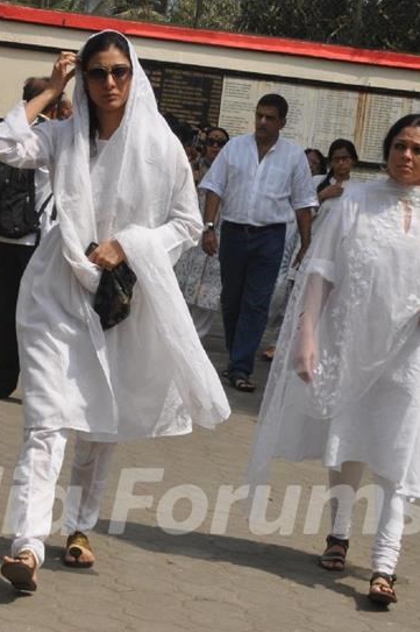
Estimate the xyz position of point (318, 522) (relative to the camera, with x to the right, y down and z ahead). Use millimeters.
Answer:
(485, 924, 7704)

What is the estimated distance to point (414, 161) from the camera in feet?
21.3

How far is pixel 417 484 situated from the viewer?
6.45 metres

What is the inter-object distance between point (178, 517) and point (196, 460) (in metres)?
1.38

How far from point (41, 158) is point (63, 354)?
70 centimetres

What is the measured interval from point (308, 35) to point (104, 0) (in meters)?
2.62

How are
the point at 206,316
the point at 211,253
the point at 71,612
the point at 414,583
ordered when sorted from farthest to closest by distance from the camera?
the point at 206,316 > the point at 211,253 > the point at 414,583 > the point at 71,612

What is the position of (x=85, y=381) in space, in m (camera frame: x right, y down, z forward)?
(-0.44, 0.23, 5.98)

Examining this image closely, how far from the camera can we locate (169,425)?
614cm

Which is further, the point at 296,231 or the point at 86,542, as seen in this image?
the point at 296,231

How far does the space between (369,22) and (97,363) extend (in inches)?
612

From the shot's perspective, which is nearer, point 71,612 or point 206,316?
point 71,612

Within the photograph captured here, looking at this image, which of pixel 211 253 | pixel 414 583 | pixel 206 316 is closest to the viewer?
pixel 414 583

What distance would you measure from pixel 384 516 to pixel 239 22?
14967mm

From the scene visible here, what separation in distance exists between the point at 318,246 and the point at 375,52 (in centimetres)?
1437

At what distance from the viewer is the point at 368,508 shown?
807 cm

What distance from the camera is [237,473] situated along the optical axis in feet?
28.3

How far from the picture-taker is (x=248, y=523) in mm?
7481

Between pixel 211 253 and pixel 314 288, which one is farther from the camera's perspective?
pixel 211 253

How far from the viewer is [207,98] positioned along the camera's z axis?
2080 centimetres

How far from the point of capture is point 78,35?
20.7 meters

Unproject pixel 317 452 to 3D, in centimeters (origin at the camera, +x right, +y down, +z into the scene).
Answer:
(42, 53, 674)

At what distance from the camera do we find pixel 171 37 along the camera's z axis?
2071 cm
